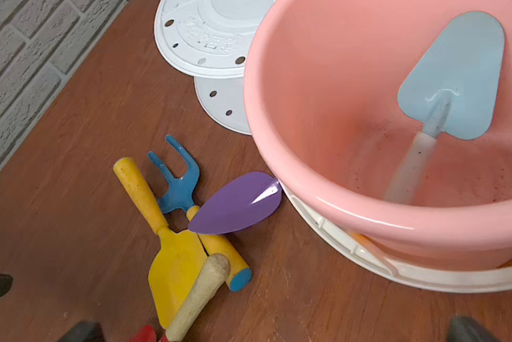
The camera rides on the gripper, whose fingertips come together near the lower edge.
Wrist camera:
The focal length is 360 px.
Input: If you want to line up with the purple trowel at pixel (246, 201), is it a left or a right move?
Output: Left
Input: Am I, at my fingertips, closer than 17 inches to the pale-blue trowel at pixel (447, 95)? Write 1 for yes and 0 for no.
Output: 1
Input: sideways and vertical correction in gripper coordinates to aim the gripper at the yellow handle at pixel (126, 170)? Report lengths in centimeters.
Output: 18 centimeters left, 13 centimeters down
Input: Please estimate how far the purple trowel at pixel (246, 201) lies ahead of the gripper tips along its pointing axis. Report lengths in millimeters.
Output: 254 millimeters
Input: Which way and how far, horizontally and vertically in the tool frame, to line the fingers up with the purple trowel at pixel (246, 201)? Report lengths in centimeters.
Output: 4 centimeters left, 14 centimeters down
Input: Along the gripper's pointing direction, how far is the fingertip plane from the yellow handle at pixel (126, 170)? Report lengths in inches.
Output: 12 inches
